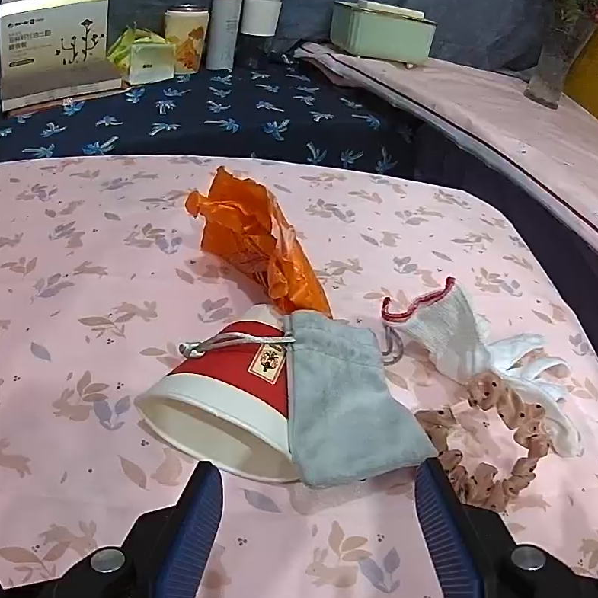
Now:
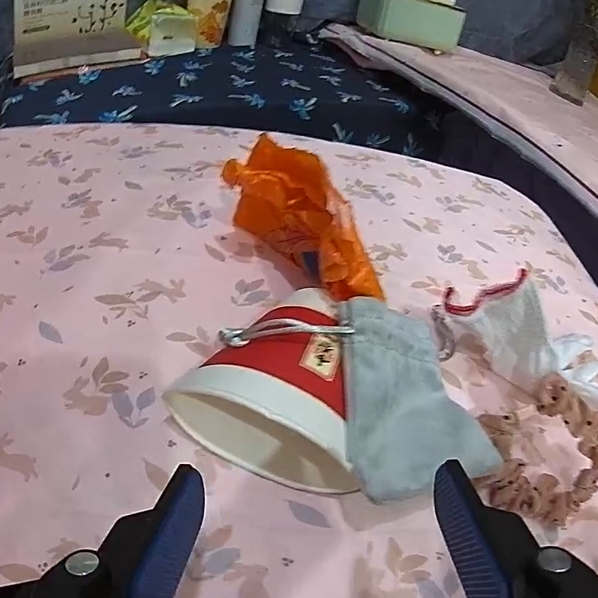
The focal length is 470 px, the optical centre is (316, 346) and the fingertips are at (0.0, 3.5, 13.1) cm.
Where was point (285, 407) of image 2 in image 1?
[236, 409]
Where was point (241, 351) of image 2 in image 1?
[199, 361]
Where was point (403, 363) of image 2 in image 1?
[344, 367]
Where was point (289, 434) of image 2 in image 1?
[240, 432]
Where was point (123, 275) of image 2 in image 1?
[103, 299]
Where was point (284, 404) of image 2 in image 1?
[235, 406]
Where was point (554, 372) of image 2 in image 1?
[487, 370]
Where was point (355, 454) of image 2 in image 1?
[295, 447]
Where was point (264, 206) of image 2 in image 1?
[225, 232]
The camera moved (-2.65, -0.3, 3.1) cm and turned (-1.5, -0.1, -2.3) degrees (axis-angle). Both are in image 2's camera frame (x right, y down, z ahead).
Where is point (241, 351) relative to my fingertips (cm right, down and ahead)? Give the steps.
Match in image 1: (199, 361)
Lens distortion: too large to triangulate
Depth by eye ~ 19.8 cm
Right of the camera = (x - centre x) * depth / focal length = (241 - 316) * 19.8 / 470 = -3.2 cm
Down from the camera = (y - centre y) * depth / focal length = (351 - 346) * 19.8 / 470 = 0.2 cm
From the fingertips = (right, down, depth) - fingertips = (-3.2, 0.2, 19.8) - (0.0, 3.5, 13.1) = (-3.2, -3.3, 6.7) cm
If I closed now, would that point be between the fingertips? no
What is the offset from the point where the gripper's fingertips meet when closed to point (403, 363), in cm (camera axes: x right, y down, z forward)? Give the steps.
Match in image 1: (344, 367)
Lens distortion: small
Without the rotation = (344, 367) rotated by (1.5, 0.1, 2.3) degrees = (344, 356)
Shift in x = 344 - 403 = -59 px
Pixels from centre = 344 - 316 = 28 px
Depth = (focal length * move right - pixels from centre * move ahead) / shift = (470 * (-2.65) - 28 * 3.1) / (-59) = (-1245.5 - 86.8) / (-59) = -1332.3 / (-59) = 22.6 cm
Right of the camera = (x - centre x) * depth / focal length = (403 - 316) * 22.6 / 470 = 4.2 cm
Down from the camera = (y - centre y) * depth / focal length = (363 - 346) * 22.6 / 470 = 0.8 cm
From the fingertips = (right, down, depth) - fingertips = (4.2, 0.8, 22.6) - (0.0, 3.5, 13.1) = (4.2, -2.7, 9.5) cm
If I closed now, would that point be between the fingertips? no
